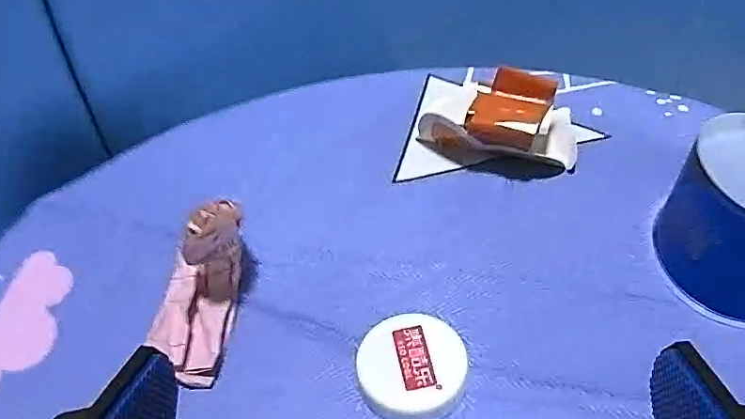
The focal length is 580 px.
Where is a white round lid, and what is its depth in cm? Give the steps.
Location: (412, 368)
Edges: (357, 375), (468, 363)
Span in the image = sqrt((468 - 357)**2 + (375 - 363)**2) = 112 px
Physical span ~ 3.8 cm
Distance = focal length * physical span / span in the image = 580 * 3.8 / 112 = 19.7 cm
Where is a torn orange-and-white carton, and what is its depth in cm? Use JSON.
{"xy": [509, 124], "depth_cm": 25.6}
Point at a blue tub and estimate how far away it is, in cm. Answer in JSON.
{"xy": [744, 232], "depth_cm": 18.7}
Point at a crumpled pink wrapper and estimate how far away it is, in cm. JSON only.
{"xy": [209, 288], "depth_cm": 22.4}
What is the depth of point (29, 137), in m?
0.302
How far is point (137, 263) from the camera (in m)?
0.242
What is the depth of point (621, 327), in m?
0.211
